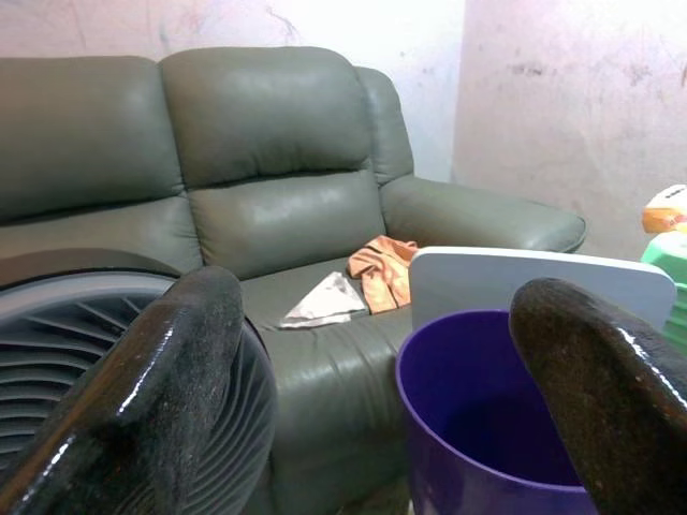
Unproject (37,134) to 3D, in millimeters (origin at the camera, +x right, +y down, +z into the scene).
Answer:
(-624, -248, 877)

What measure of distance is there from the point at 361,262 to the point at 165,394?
3.182 ft

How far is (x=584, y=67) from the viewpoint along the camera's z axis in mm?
1163

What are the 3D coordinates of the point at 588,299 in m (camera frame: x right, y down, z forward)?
(0.044, 0.008, 0.080)

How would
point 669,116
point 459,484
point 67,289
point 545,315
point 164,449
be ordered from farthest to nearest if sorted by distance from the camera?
point 669,116, point 459,484, point 67,289, point 545,315, point 164,449

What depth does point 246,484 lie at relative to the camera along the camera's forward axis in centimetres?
35.8

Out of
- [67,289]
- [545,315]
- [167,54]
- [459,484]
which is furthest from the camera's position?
[167,54]

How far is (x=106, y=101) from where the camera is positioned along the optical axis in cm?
94.0

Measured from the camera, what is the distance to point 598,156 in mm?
1168

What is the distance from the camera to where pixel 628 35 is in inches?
41.64

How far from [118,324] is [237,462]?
0.157m

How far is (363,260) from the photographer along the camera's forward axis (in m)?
1.037

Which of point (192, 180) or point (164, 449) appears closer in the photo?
point (164, 449)

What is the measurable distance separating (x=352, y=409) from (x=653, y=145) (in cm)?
94.9

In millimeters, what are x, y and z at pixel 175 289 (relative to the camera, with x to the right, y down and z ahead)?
(-32, 6, 83)

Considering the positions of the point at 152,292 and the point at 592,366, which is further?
the point at 152,292

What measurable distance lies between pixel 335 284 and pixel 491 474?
0.638 metres

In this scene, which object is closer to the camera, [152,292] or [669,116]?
[152,292]

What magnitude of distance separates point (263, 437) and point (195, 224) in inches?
31.23

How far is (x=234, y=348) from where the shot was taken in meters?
0.096

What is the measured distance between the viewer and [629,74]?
106.6 cm

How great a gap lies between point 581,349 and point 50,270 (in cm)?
27.6

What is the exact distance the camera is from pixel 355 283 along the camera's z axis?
100.2 cm
